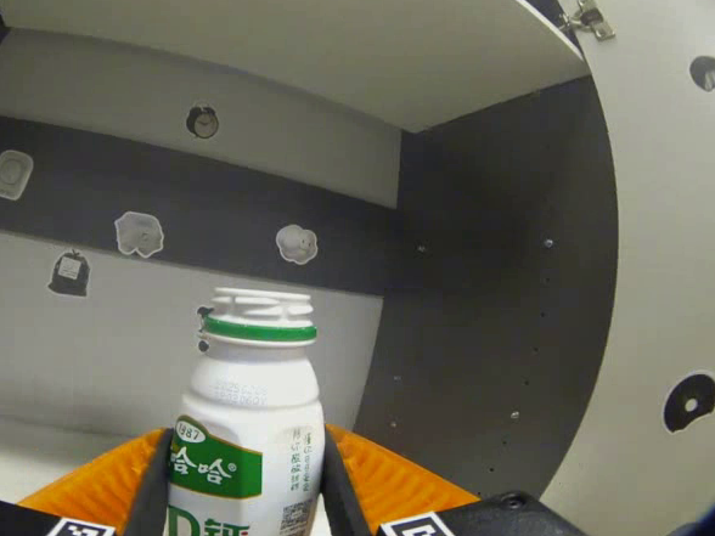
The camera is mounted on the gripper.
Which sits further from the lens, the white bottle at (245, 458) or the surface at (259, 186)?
the surface at (259, 186)

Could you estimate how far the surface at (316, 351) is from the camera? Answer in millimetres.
413 mm

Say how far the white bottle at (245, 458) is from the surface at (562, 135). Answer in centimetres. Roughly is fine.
34 cm

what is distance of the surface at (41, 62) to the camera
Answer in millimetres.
224 mm

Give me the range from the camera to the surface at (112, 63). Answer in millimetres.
267 mm

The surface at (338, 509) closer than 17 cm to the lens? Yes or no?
yes

